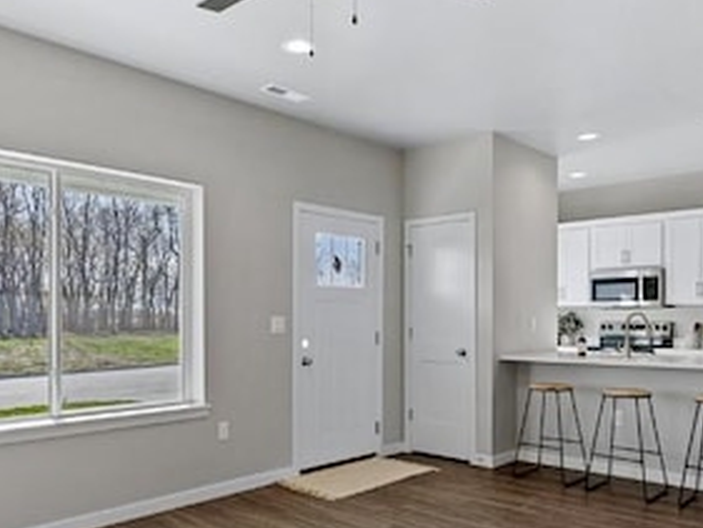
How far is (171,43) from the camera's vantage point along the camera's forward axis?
3.86 m

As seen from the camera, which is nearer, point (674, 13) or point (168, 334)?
point (674, 13)

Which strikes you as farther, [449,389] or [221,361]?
[449,389]

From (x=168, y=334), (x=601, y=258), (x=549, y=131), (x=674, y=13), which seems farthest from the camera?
(x=601, y=258)

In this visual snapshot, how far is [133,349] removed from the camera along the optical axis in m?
4.23

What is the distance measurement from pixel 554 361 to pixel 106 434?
11.7ft

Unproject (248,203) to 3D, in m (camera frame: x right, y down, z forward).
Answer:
(-0.77, -0.42, 4.86)

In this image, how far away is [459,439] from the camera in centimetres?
566

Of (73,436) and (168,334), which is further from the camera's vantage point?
(168,334)

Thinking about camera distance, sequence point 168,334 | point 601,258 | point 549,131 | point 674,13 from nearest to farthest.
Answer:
point 674,13, point 168,334, point 549,131, point 601,258

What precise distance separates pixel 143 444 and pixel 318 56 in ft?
8.73

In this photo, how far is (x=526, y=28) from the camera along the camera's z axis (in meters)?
3.74

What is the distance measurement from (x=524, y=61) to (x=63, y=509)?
12.6 ft

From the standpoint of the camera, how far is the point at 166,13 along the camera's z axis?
11.5ft

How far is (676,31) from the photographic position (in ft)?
12.4

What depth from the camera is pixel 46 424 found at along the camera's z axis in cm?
363

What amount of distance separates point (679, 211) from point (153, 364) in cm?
603

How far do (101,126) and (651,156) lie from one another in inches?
209

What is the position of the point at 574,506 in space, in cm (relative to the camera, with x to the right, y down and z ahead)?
(149, 165, 431)

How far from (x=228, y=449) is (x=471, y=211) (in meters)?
2.88

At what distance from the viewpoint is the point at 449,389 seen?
577cm

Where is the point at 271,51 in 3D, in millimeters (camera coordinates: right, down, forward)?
(-481, -1230, 3977)

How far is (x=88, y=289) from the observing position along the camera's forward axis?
159 inches
